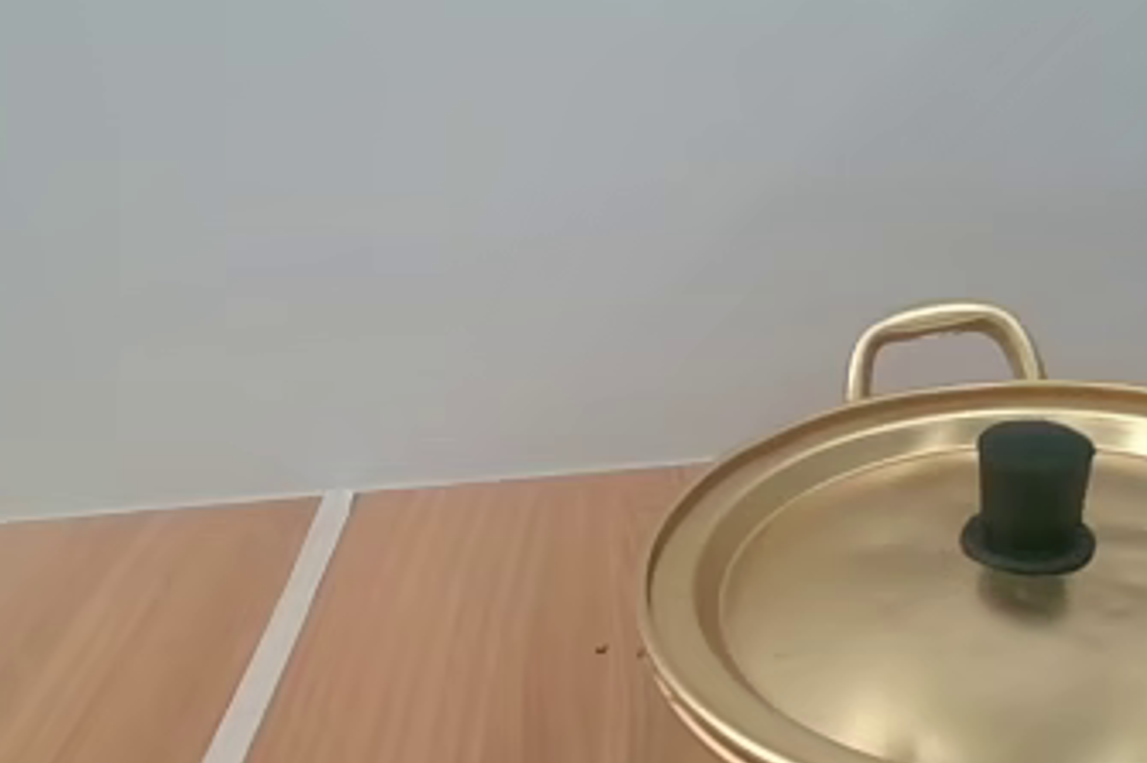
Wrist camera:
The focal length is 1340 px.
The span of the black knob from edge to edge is 20 mm.
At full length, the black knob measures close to 31 mm.
